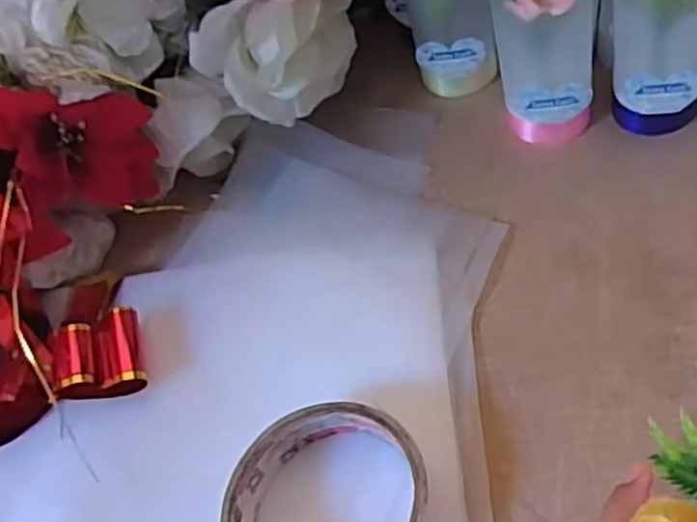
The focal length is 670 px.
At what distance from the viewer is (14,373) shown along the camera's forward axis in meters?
0.376

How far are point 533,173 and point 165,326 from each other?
226mm

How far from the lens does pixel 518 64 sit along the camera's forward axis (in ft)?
1.248

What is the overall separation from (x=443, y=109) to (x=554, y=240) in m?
0.134

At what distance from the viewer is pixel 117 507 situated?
33.1 cm

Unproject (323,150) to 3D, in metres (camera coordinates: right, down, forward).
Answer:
(-0.013, -0.071, 0.436)

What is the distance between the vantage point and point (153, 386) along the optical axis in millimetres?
364

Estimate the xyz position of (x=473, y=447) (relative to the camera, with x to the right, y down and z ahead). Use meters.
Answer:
(0.059, 0.086, 0.306)

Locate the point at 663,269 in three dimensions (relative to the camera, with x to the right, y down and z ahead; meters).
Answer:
(0.169, 0.005, 0.337)

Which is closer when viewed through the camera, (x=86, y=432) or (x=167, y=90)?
(x=86, y=432)

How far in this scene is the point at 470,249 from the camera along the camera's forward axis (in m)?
0.372

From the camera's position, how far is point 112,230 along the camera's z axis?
1.449 ft

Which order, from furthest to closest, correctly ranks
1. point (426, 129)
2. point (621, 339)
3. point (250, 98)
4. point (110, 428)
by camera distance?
point (426, 129) → point (250, 98) → point (110, 428) → point (621, 339)

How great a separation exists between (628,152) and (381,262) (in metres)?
0.165

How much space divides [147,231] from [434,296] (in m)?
0.189

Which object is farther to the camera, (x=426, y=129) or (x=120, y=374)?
(x=426, y=129)

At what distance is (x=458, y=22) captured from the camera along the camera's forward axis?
412 millimetres

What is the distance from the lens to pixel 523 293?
350 millimetres

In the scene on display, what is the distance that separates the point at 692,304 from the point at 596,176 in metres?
0.099

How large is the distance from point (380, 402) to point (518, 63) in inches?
8.21

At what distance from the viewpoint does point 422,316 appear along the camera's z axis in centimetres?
35.3

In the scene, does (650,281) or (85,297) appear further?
(85,297)

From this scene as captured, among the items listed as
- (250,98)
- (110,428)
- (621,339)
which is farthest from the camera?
(250,98)
